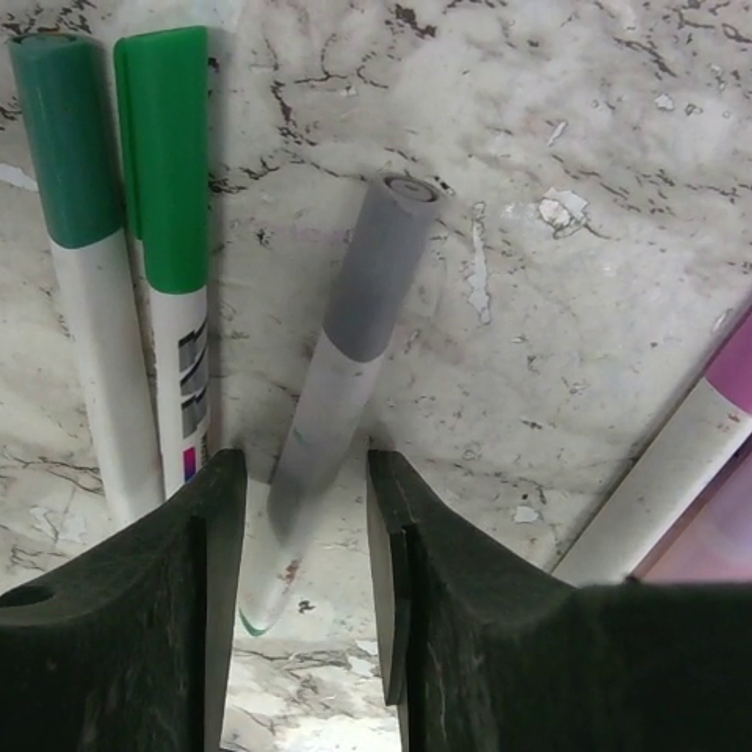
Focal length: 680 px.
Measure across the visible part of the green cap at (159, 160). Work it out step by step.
Physical span ≈ 1.3 cm
Opposite edges: (122, 160), (206, 160)
Apparent span = 206 - 122 = 84 px
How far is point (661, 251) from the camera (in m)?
0.116
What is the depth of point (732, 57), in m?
0.097
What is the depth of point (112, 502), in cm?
15.2
